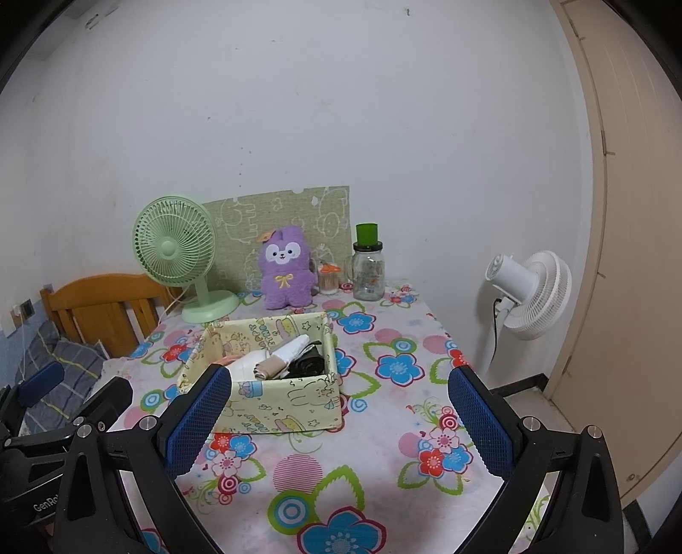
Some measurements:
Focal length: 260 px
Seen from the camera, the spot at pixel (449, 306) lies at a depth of 83.8 centimeters.
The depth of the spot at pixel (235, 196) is 66.3 centimeters.
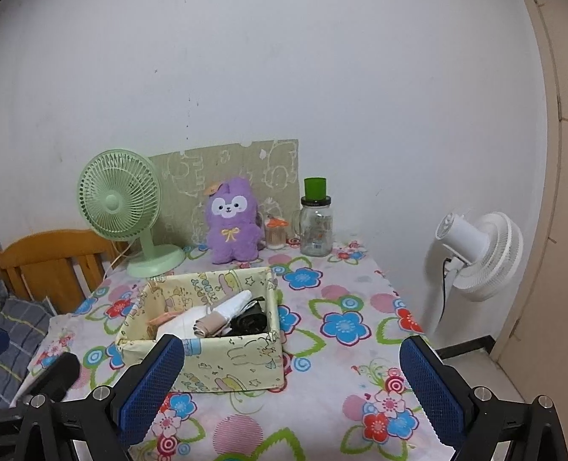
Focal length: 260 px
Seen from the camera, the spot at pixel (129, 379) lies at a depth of 6.8 centimeters.
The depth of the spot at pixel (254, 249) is 62.9 centimeters.
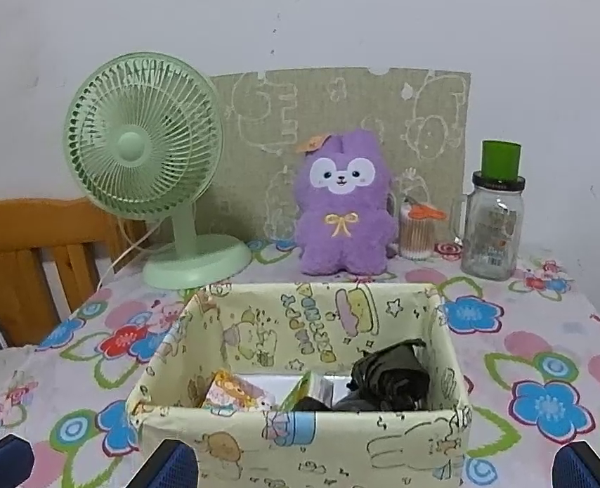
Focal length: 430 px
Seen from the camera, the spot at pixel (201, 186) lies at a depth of 53.7 centimeters.
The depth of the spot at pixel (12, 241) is 81.2 centimeters.
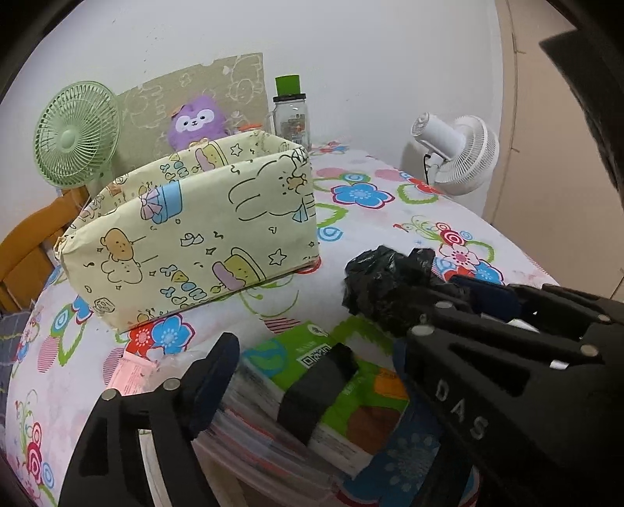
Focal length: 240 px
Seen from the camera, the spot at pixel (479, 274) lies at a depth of 17.3 centimeters.
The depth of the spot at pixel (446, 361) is 5.3 centimeters.
